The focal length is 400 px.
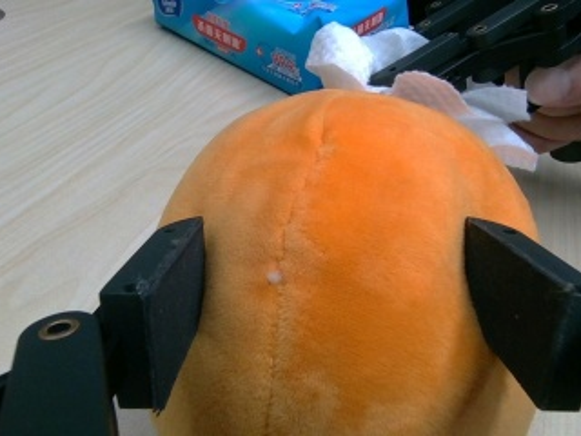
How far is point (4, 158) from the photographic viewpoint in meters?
0.227

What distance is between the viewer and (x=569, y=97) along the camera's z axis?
0.160 meters

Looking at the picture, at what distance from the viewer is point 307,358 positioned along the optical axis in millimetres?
72

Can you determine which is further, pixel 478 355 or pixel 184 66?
pixel 184 66

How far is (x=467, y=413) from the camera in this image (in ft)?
0.249

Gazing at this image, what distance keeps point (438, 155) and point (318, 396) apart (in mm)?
59

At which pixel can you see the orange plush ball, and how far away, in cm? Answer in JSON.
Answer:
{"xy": [340, 264], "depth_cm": 7.7}

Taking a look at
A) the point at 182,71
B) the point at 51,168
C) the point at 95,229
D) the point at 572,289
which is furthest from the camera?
the point at 182,71

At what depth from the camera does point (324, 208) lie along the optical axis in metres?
0.082

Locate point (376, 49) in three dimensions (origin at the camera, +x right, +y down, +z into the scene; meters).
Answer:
(0.032, -0.063, 0.147)

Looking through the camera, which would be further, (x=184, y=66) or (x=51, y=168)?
(x=184, y=66)

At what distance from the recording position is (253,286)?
79 millimetres

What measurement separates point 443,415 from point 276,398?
0.102 ft

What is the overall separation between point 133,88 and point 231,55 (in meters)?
0.080

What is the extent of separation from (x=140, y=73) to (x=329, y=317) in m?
0.292

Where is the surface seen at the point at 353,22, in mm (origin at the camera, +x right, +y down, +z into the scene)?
(43, -134, 269)

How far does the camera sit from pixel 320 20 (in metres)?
0.259

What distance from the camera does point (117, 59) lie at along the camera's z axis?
0.318 m
